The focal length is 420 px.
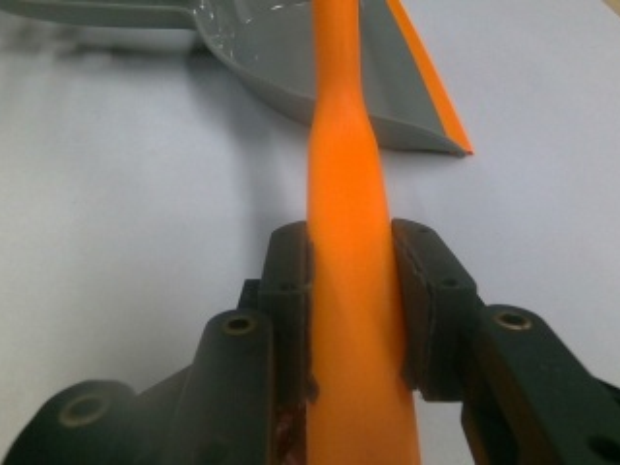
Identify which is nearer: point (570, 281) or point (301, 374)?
point (301, 374)

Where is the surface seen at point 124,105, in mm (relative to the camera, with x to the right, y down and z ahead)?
(-100, -69, 228)

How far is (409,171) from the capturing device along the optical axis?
0.717 ft

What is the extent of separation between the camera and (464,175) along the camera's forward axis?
221 millimetres

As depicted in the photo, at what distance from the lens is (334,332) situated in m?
0.082

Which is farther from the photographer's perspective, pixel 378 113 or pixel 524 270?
pixel 378 113

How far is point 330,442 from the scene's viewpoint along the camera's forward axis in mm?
70

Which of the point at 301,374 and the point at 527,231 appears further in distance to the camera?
the point at 527,231

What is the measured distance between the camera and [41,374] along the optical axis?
142 millimetres

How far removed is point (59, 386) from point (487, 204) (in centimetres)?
19.8

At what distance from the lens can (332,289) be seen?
0.285ft

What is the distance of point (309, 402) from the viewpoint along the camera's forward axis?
0.078 meters

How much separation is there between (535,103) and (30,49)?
1.030ft

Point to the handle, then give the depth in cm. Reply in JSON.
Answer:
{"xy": [347, 194], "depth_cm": 9.7}

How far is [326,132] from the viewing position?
0.364 ft

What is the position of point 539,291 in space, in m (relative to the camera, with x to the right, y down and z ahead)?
(0.100, 0.026, 0.182)
